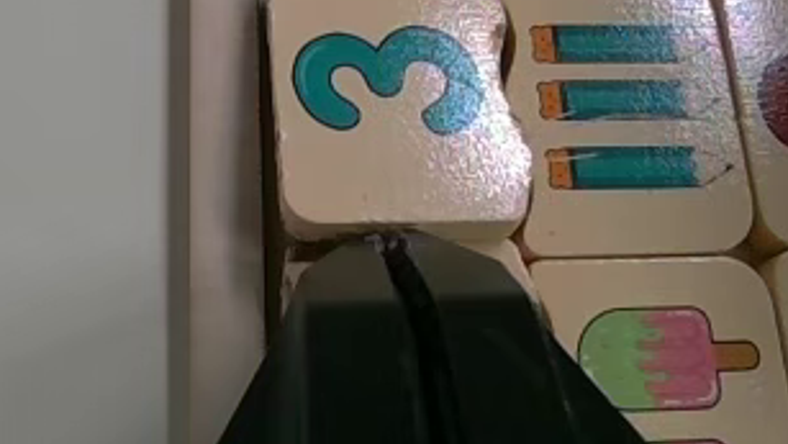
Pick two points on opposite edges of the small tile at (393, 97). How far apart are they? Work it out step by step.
True size ≈ 2.6 cm
Opposite edges: (273, 97), (504, 97)
Apparent size = 504 − 273 = 231 px
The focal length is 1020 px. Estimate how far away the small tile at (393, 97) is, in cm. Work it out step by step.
Depth = focal length × true size ÷ apparent size = 1020 × 2.6 ÷ 231 = 11.5 cm
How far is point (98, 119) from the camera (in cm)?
11.8
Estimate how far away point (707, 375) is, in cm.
10.9
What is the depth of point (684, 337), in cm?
11.0
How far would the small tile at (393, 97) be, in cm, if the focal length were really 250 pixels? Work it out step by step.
Depth = focal length × true size ÷ apparent size = 250 × 2.6 ÷ 231 = 2.8 cm
